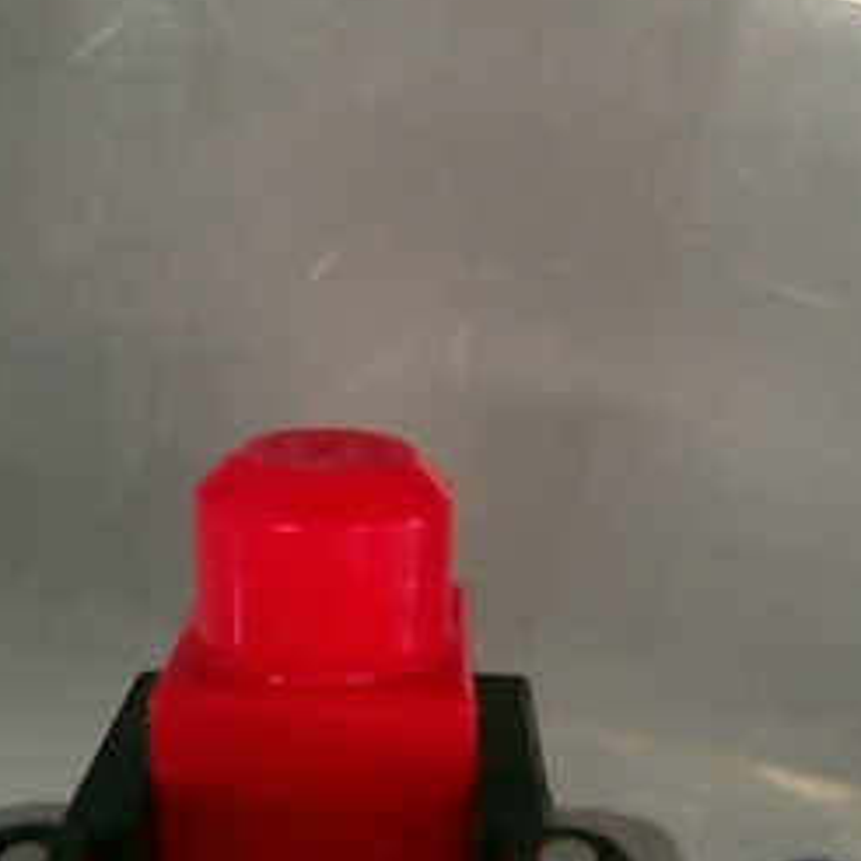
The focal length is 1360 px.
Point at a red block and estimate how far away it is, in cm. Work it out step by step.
Position in the image: (313, 698)
Endpoints: (152, 738), (474, 738)
Size in pixels = 474 − 152 = 322 px
Physical size ≈ 3.0 cm
Depth = focal length × physical size / size in pixels = 1360 × 3.0 / 322 = 12.7 cm
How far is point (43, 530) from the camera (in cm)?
20.4
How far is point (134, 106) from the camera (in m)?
0.190
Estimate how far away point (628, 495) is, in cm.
19.9
